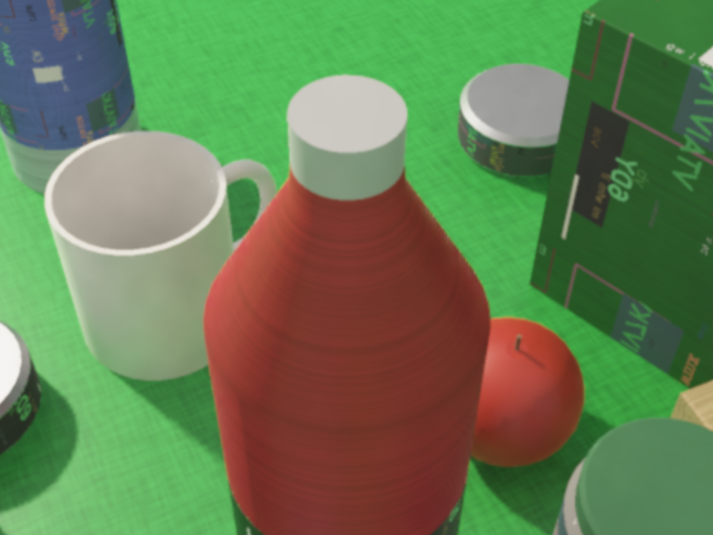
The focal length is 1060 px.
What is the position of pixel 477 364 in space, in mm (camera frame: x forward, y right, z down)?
(311, 36, 29)

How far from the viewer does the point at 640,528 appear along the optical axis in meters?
0.398

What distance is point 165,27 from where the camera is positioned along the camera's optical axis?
818 millimetres

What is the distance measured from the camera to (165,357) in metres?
0.580

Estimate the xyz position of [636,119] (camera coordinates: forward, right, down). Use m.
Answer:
(0.512, 0.135, -0.071)

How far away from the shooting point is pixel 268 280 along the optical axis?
11.44 inches

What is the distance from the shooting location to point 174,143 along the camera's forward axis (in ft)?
1.898

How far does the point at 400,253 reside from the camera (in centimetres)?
28.3

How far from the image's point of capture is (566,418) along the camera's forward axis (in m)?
0.518

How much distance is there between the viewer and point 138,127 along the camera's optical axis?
0.706 m

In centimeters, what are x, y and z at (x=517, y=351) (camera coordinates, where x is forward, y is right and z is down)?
(51.9, 7.9, 4.1)

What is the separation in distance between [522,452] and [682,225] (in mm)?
139

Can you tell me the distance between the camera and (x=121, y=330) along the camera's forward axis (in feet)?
1.848
